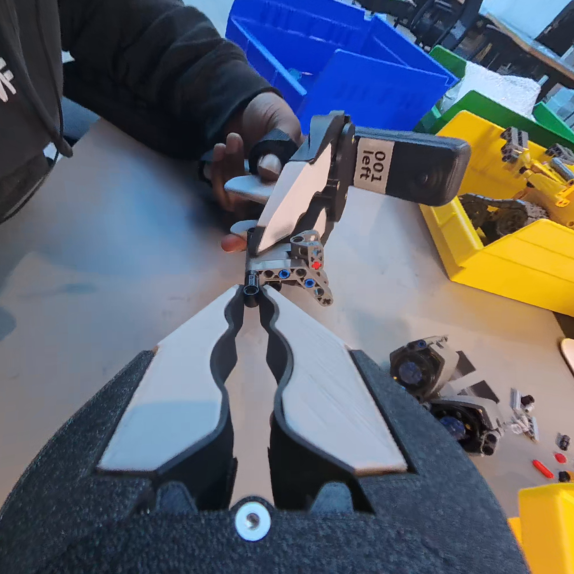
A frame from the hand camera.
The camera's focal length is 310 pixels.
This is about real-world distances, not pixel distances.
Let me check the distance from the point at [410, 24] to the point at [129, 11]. Roughly 5099 mm.
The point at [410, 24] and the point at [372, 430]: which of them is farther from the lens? The point at [410, 24].
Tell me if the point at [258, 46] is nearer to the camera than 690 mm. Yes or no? Yes.
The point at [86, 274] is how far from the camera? Roughly 203 mm.
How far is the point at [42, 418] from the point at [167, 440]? Roughly 133 mm.
